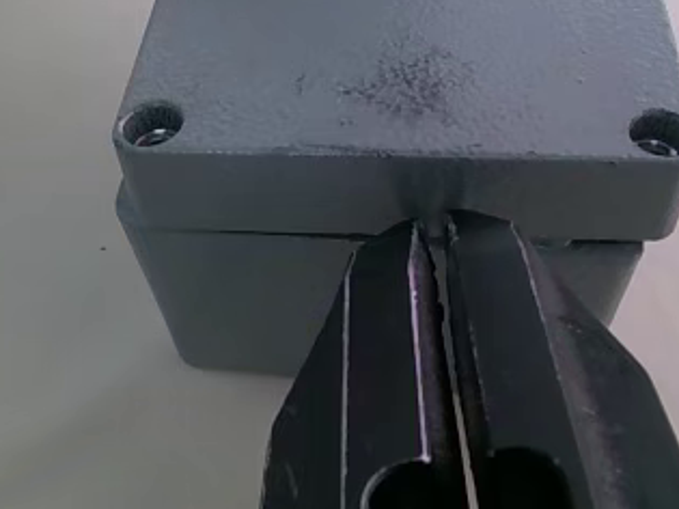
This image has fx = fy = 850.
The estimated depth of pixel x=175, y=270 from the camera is eleven centimetres.
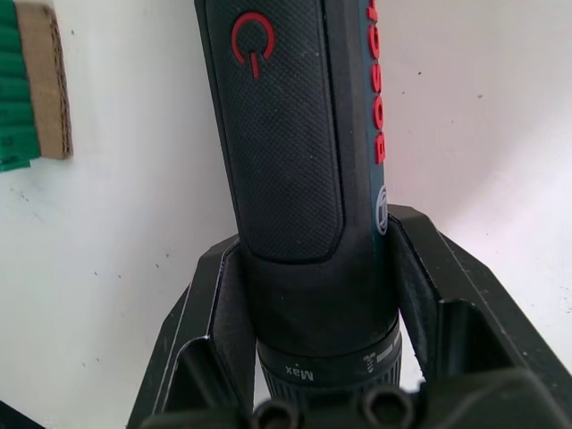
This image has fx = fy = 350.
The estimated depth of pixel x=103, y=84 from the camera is twelve centimetres.
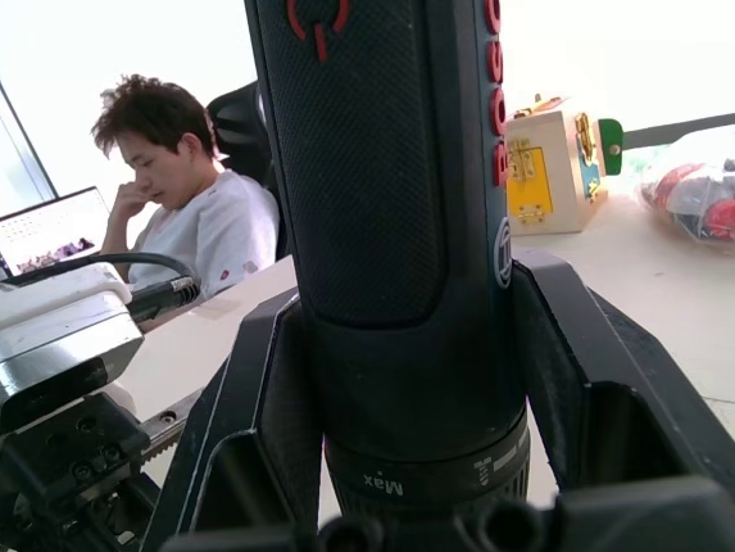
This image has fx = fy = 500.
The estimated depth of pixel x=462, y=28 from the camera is six centimetres.
